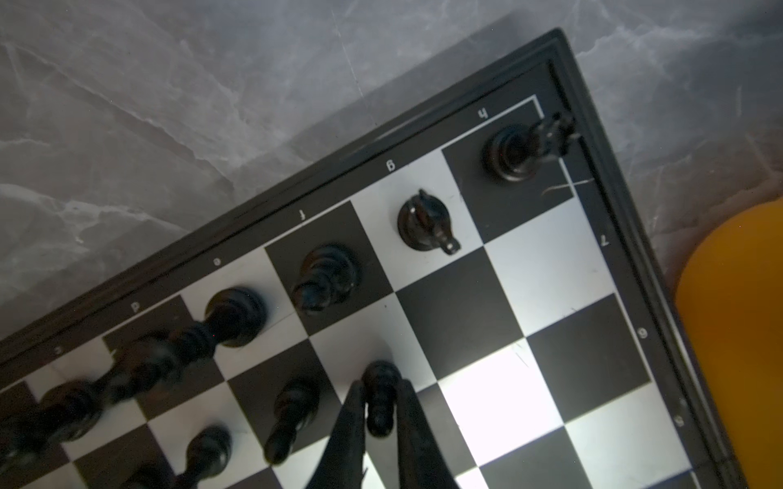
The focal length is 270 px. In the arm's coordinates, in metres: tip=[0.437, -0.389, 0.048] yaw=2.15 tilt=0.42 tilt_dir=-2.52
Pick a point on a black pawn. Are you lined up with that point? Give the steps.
Black pawn: at (297, 398)
Going straight down, the gripper lands at: (379, 398)
Error right in the picture ≈ -0.029 m
Error up in the picture ≈ -0.002 m
Picture right, in the arm's axes = (cos(yaw), sin(yaw)) = (cos(2.15), sin(2.15)) = (-0.547, 0.837)
Picture up, in the arm's axes = (-sin(yaw), cos(yaw)) = (-0.837, -0.547)
Move = error right × picture right + error up × picture up = -0.029 × (-0.547, 0.837) + (-0.002) × (-0.837, -0.547) = (0.018, -0.023) m
New position = tip + move = (0.437, -0.389) + (0.018, -0.023) = (0.455, -0.412) m
Length of the move = √(0.018² + (-0.023)²) = 0.029 m
Lined up (within 0.02 m)? 0.029 ≥ 0.02, so no
